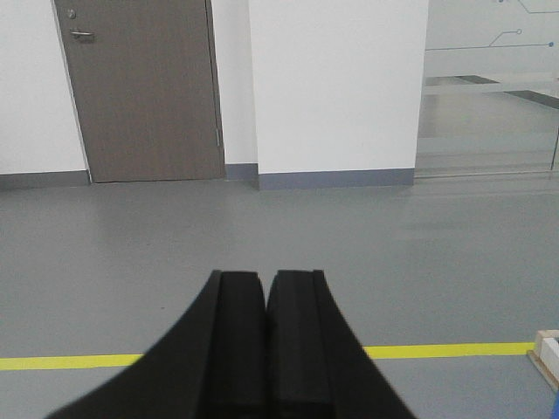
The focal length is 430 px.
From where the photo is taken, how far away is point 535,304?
60.23 inches

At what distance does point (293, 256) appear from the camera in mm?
1910

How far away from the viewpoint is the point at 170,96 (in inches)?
106.85

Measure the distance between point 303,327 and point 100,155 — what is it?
2982 mm

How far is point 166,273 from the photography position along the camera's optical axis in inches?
71.98

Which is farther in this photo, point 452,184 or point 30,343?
point 452,184

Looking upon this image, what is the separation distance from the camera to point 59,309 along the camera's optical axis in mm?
1634

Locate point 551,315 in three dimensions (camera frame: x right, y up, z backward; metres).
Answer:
(0.959, -0.426, -1.471)

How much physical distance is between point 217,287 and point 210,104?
8.863 feet

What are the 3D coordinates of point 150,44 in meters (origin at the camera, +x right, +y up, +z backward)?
(-0.705, 0.871, -2.605)

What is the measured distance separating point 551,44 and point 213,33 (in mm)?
1941

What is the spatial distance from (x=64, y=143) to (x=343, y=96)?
5.896ft

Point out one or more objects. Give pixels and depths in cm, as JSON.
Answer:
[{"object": "white pillar", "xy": [336, 86], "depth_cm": 245.2}, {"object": "brown door", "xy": [143, 86], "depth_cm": 269.3}]

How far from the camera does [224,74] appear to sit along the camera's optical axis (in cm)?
266.6

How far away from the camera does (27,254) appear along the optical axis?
205.0 cm

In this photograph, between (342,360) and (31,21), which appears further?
(31,21)

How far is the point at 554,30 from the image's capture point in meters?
2.437

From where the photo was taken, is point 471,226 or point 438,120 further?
point 438,120
